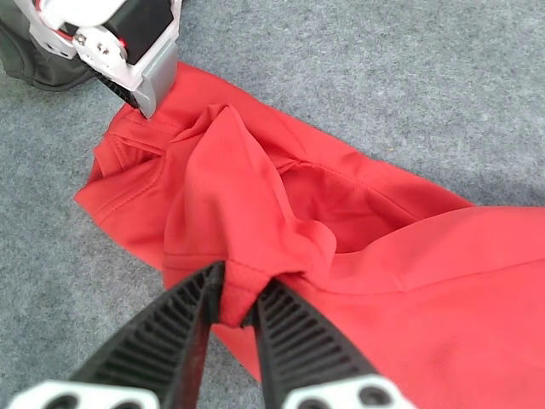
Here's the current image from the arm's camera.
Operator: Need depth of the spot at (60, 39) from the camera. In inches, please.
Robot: 6.7 inches.
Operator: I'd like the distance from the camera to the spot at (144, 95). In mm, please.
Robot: 201 millimetres.
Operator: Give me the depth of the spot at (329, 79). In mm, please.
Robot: 272 millimetres.
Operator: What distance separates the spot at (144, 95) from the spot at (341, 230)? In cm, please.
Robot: 13.1 centimetres.
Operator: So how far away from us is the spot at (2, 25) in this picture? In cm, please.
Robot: 28.0 centimetres.
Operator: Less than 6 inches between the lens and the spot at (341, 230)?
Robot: No.
